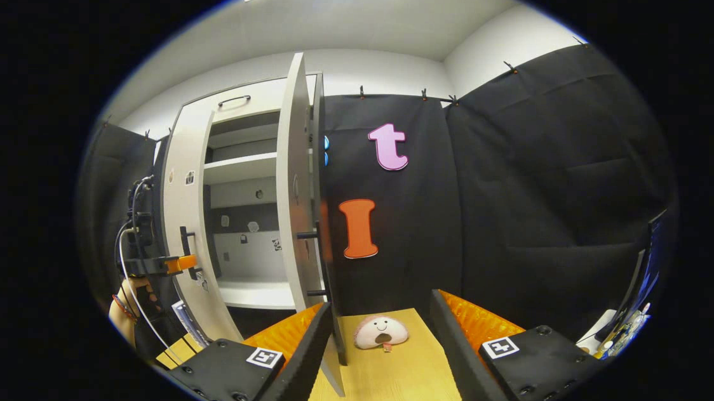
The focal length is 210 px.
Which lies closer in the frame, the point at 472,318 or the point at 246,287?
the point at 472,318

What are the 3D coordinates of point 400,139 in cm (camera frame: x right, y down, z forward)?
(18.2, -30.3, 82.9)

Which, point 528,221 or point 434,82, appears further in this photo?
point 434,82

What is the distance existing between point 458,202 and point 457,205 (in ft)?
0.076

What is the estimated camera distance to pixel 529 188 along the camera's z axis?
1.769ft

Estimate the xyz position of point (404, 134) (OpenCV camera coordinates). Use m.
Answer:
(0.201, -0.334, 0.835)

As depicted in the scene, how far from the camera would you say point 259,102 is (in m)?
0.348

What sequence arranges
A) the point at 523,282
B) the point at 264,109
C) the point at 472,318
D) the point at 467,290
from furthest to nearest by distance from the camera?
the point at 467,290 → the point at 523,282 → the point at 264,109 → the point at 472,318

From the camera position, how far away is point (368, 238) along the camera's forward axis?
0.782 meters

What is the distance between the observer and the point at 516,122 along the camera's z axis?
0.538m

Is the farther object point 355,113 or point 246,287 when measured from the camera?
point 355,113

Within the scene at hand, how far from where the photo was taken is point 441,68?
1065 mm

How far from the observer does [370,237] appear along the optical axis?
781 mm

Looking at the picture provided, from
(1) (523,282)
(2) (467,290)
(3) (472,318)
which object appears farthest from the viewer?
(2) (467,290)

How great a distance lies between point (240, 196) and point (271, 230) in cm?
18.8

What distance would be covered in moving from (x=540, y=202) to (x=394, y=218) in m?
0.580

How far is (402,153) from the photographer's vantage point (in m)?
0.830

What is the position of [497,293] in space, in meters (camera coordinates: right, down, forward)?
(0.591, 0.441, 0.627)

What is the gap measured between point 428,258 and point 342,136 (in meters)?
0.684

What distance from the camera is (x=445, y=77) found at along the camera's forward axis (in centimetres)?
105.6

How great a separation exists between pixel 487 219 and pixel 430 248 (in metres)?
0.291

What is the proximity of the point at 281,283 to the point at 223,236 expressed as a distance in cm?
31.3

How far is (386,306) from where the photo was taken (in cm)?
76.8
